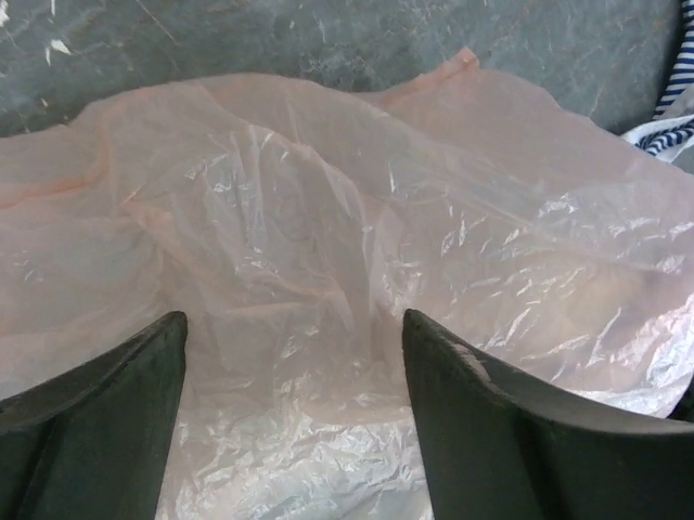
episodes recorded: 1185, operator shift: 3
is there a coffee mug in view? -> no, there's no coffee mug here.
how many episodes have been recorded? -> 1185 episodes
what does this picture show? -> a thin, see-through plastic sheet or bag with a pinkish tint is spread over a grey surface, with two dark gripper fingers in front of it.
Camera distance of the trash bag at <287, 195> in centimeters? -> Approximately 18.4 cm.
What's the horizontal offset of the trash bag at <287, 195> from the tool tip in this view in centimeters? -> Left 0.2 cm.
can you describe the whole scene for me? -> a crinkled, translucent plastic sheet or bag lies across a scuffed grey surface and fills most of the view. two dark gripper fingers reach in from the bottom corners. at the upper right edge there's a bit of navy and white striped material.
